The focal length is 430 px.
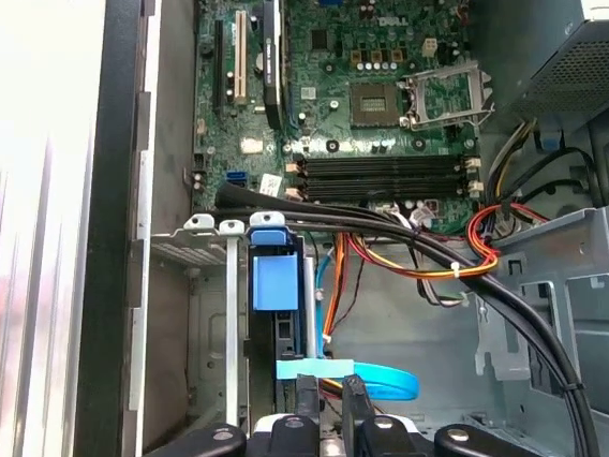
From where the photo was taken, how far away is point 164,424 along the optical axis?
0.269 meters

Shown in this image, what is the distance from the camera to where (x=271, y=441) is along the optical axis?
0.104 metres

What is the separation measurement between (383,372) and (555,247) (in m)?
0.144

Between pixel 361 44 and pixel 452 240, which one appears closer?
pixel 452 240

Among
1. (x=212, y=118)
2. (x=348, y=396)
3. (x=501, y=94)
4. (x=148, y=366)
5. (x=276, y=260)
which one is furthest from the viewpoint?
(x=212, y=118)

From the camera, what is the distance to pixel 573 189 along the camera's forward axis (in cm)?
36.7

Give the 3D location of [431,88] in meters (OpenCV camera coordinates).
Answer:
(0.114, -0.125, 0.377)

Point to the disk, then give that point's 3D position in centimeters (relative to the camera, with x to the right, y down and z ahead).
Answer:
(276, 281), at (-1.4, 2.6, 20.7)

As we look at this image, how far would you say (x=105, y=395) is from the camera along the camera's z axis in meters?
0.182

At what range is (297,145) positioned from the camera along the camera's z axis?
14.52 inches

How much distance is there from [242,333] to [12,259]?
28.1cm

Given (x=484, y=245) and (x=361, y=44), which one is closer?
(x=484, y=245)

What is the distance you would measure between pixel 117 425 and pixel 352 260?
0.229 m

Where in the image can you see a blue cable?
(375, 378)

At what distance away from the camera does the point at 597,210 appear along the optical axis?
0.217 m

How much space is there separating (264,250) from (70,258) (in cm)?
24.5

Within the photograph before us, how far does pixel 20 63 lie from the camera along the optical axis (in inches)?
16.02

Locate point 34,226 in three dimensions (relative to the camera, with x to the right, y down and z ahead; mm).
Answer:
(-242, -1, 377)

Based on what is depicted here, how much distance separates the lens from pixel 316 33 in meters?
0.387
